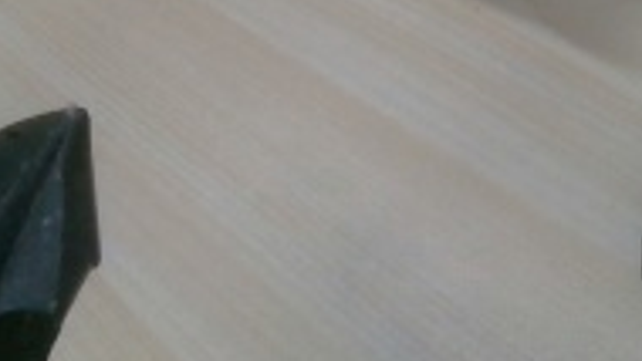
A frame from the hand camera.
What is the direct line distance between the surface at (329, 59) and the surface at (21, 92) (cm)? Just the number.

9.8

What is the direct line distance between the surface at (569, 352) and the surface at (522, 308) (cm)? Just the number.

1.3

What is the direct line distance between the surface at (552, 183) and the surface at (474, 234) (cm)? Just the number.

2.3

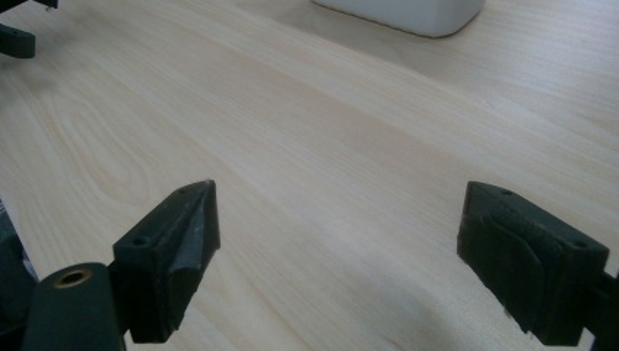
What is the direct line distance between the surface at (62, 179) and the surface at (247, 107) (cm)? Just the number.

13.1

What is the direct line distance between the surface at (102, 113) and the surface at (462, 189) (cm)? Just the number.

25.5

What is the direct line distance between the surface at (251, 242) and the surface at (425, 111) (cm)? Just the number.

12.7

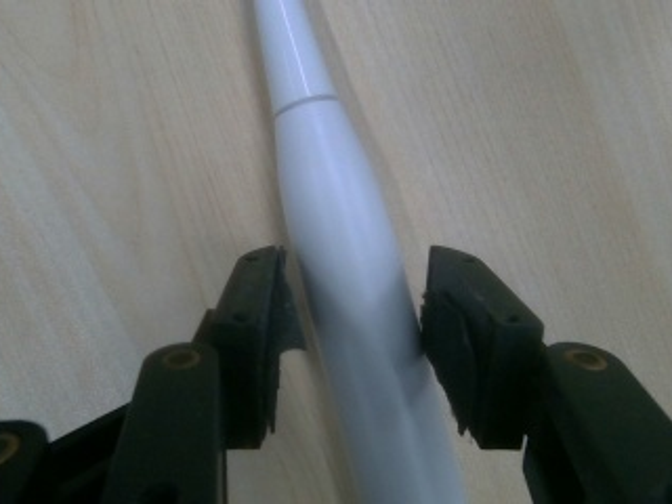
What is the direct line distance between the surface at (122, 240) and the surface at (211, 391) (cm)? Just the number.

7.6

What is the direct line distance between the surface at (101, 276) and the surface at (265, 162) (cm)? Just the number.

5.4

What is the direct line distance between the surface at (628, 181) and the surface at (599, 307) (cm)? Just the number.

3.7

